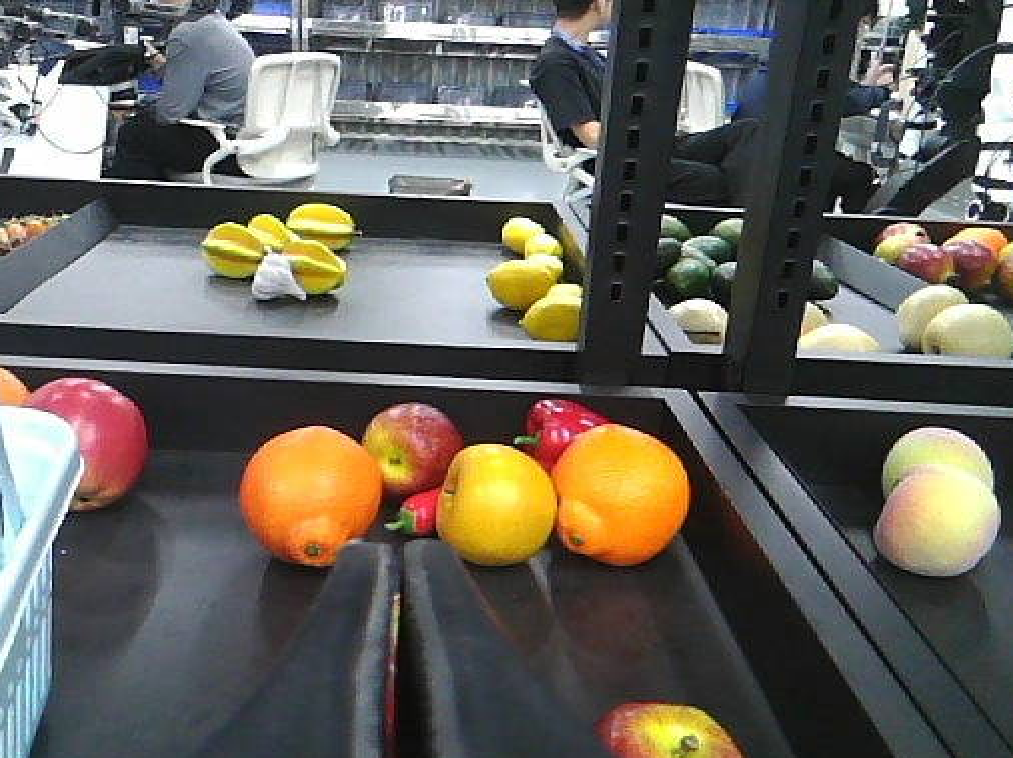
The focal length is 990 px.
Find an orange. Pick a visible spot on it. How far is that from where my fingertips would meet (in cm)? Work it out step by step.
Where the fingertips would meet: at (393, 613), depth ≈ 12.0 cm
Orange: at (309, 485), depth ≈ 65.5 cm
Ahead = object depth − fingertip depth = 65.5 − 12.0 = 53.5 cm
Right of the fingertips ≈ -5.5 cm
Down from the fingertips ≈ 4.9 cm
Distance = √(ahead² + right² + down²) = √(53.5² + (-5.5)² + 4.9²) = 54.0 cm
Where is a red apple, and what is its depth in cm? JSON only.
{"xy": [669, 745], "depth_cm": 42.1}
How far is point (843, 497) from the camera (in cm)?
81.4
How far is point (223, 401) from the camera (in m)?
0.839
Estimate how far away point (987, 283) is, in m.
1.401
